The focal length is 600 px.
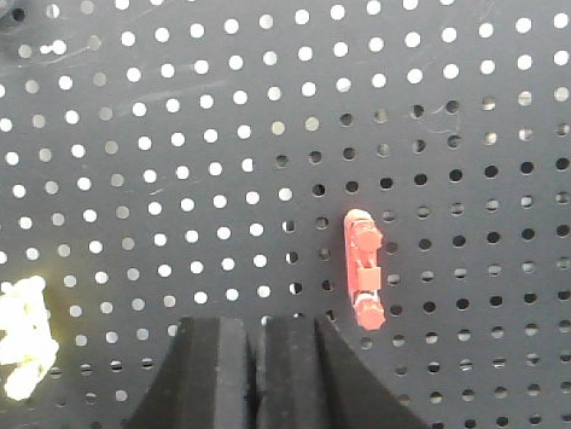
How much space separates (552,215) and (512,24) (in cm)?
9.1

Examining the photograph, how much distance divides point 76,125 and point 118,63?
1.42 inches

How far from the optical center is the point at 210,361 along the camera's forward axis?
95mm

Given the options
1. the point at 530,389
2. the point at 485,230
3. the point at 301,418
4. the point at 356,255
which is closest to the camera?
the point at 301,418

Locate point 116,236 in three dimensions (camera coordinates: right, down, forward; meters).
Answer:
(-0.084, 0.011, 0.294)

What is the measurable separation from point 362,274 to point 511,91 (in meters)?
0.110

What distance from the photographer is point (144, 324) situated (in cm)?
30.4

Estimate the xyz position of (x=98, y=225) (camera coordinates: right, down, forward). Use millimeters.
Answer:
(-93, 5, 293)

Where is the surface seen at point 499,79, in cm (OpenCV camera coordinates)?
(9.7, -6.2, 27.8)

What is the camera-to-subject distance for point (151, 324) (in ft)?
0.996

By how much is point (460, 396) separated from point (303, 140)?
0.505 feet

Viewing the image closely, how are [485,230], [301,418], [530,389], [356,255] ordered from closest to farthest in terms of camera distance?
[301,418] → [356,255] → [485,230] → [530,389]

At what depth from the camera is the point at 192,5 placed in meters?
0.269

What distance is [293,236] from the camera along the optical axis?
0.293 m

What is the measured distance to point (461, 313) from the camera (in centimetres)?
30.3

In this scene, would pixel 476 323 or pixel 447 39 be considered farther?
pixel 476 323

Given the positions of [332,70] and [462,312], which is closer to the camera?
[332,70]

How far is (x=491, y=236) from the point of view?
0.296 meters

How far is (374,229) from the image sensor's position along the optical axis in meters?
0.267

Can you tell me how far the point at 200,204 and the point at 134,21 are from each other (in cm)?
9.1

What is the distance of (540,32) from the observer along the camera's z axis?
27.3 centimetres

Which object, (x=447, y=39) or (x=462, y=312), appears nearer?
(x=447, y=39)
